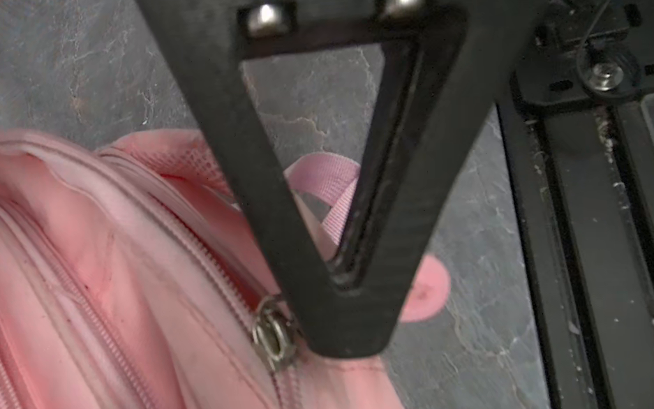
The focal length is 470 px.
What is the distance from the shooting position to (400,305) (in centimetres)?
9.8

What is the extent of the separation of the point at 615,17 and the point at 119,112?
1.128 ft

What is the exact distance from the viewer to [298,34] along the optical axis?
0.078 meters

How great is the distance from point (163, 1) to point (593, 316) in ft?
0.807

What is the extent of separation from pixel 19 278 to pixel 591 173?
10.83 inches

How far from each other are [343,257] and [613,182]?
22.6 cm

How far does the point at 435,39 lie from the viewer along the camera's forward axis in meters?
0.087

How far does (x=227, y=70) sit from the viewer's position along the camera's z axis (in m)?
0.073

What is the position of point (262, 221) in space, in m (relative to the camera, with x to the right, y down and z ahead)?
(-0.012, 0.003, 0.086)

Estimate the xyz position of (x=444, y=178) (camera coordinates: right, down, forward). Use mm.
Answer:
(19, -4, 93)

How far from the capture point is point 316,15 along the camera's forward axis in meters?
0.074

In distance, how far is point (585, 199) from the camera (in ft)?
0.913

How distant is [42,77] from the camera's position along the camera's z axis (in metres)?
0.443

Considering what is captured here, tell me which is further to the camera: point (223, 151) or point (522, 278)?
point (522, 278)

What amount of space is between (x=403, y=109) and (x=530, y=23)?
0.022 m

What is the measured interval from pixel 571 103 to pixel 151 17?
276 millimetres

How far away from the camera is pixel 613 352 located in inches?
9.68

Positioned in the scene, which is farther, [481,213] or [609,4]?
[609,4]

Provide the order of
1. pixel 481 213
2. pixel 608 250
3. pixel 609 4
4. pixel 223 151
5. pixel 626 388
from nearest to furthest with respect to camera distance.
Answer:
pixel 223 151 → pixel 626 388 → pixel 608 250 → pixel 481 213 → pixel 609 4

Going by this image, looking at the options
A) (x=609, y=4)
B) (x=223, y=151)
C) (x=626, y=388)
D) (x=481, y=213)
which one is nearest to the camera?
(x=223, y=151)

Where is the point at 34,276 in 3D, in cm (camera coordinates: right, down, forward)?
(-7.9, 1.8, 11.1)

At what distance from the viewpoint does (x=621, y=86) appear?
29.2 cm

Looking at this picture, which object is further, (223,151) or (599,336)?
(599,336)
